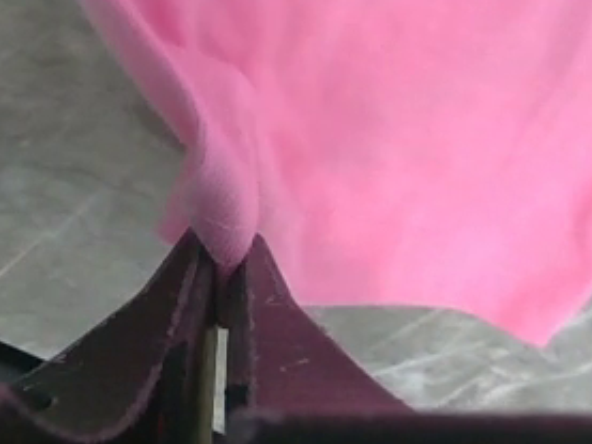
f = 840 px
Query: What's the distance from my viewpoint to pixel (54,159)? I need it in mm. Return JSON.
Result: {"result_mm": 171}
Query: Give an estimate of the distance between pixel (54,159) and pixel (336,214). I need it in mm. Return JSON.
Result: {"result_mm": 67}
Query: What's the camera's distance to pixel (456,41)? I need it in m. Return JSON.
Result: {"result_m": 0.176}
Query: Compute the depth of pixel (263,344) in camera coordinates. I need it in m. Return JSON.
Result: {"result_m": 0.093}
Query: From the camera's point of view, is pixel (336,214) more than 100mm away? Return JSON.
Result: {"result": true}
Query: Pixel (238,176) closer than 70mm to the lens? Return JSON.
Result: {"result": false}
